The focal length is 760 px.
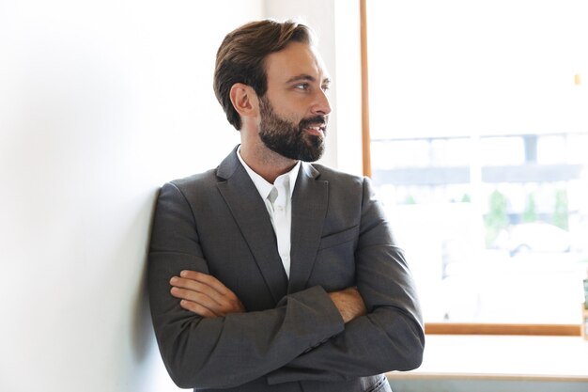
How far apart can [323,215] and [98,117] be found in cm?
65

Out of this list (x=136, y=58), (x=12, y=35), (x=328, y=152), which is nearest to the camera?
(x=12, y=35)

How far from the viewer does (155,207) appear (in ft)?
6.00

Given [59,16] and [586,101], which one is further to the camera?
[586,101]

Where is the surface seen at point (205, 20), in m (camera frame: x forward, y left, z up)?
(2.26, 0.26, 0.52)

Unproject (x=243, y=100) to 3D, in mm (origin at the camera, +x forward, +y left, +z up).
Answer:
(1970, 130, 247)

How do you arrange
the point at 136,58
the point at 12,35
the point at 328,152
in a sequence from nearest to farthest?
the point at 12,35, the point at 136,58, the point at 328,152

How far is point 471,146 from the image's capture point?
3377 mm

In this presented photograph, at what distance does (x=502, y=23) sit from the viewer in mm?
3320

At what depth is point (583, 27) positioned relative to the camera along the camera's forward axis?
325 cm

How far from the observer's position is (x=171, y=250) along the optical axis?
1.75 m

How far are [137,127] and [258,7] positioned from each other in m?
1.49

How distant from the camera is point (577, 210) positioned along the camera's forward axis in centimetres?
332

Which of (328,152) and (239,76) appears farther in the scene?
(328,152)

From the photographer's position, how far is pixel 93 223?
4.71 feet

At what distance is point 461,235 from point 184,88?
1.77 m

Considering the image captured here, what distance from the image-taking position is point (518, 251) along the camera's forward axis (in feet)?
11.0

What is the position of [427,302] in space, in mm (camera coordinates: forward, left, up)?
(3391, -595, -472)

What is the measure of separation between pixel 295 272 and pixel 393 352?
293mm

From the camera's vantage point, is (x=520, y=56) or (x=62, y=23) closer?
(x=62, y=23)

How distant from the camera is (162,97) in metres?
1.85

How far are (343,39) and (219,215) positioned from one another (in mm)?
1536

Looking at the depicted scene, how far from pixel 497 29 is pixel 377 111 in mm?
627
